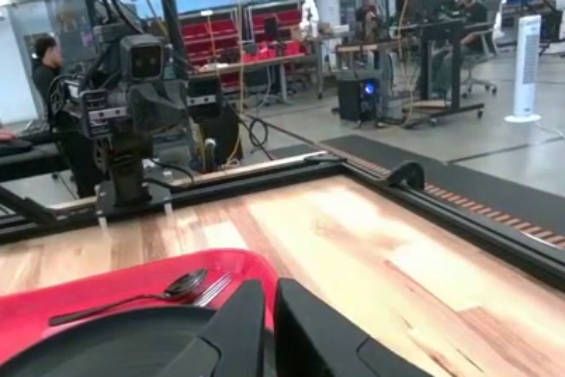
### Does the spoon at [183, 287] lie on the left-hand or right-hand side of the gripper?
Left.

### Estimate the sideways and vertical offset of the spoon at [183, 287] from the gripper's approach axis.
2.1 in left, 6.8 in down.

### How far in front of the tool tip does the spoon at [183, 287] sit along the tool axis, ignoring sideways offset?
About 12.8 in.

